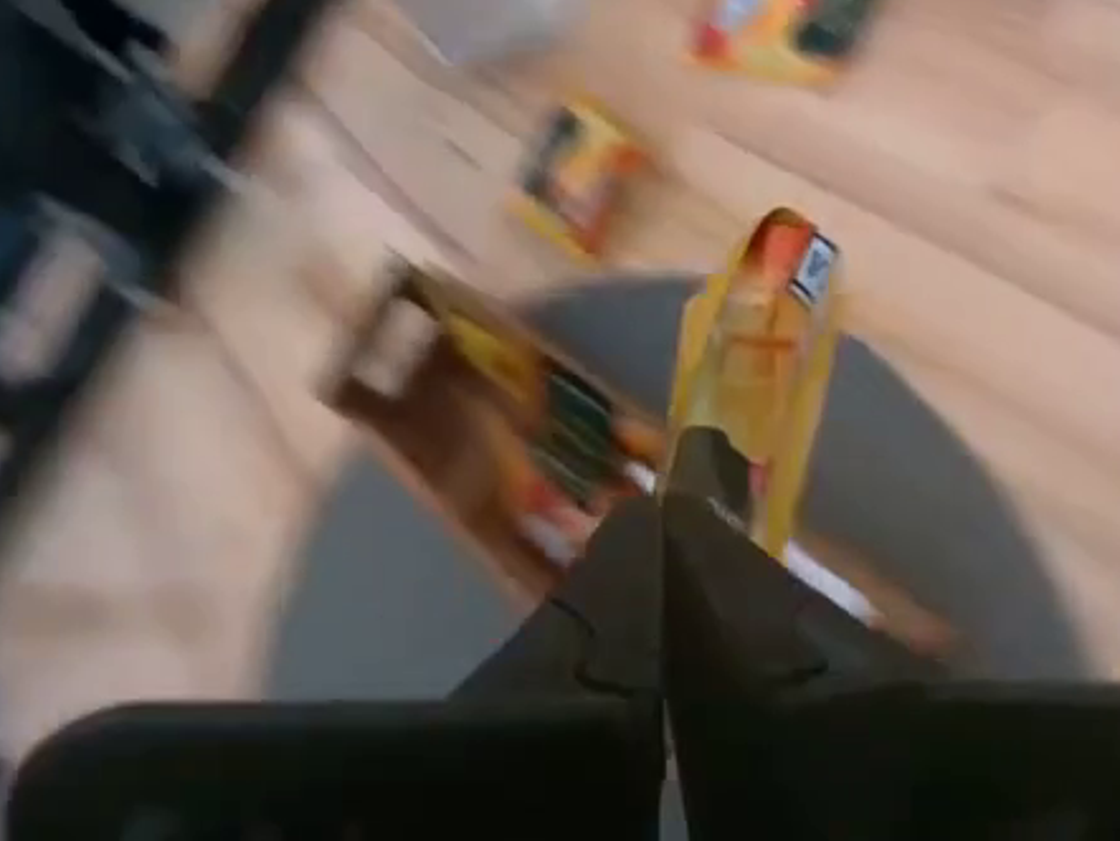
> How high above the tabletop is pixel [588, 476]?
6.1 cm
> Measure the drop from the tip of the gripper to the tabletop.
18.2 cm
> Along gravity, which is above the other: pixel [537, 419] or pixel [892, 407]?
Pixel [537, 419]
